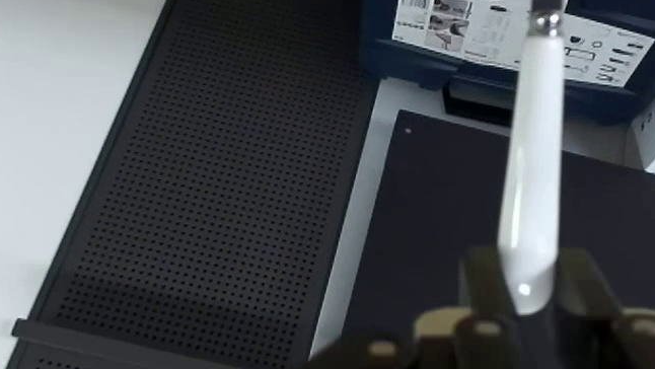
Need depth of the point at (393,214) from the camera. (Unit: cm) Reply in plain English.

Relative to the camera, the point at (393,214) sits at a depth of 88.5 centimetres.

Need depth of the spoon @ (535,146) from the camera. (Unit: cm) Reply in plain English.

Relative to the camera, the spoon @ (535,146) sits at a depth of 15.4 centimetres.

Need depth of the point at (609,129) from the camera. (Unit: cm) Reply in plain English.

Relative to the camera, the point at (609,129) sits at a depth of 98.5 centimetres.

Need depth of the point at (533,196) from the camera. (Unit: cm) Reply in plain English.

Relative to the camera, the point at (533,196) sits at a depth of 15.4 centimetres.

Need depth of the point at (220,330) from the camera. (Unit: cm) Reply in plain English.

Relative to the camera, the point at (220,330) sits at a depth of 86.4 centimetres.

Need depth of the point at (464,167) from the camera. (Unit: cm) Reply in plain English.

Relative to the camera, the point at (464,167) sits at a depth of 91.2 centimetres.

